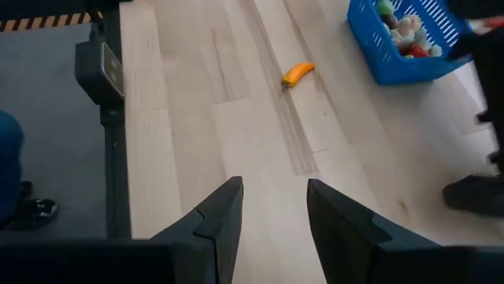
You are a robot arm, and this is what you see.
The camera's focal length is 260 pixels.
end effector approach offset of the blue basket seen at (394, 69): 21.1 cm
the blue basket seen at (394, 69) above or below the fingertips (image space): Above
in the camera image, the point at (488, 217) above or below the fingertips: Below
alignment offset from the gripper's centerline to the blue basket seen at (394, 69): Right: 15.3 cm, up: 3.3 cm
